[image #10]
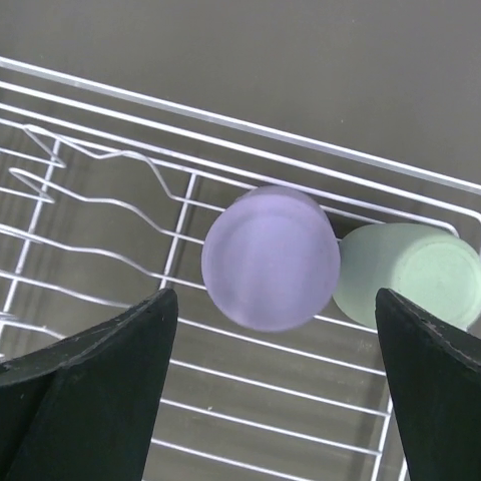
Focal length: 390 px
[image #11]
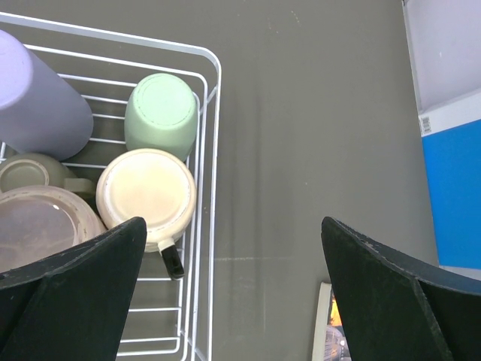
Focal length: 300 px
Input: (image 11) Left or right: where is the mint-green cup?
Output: left
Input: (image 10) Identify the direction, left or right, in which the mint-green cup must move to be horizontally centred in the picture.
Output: left
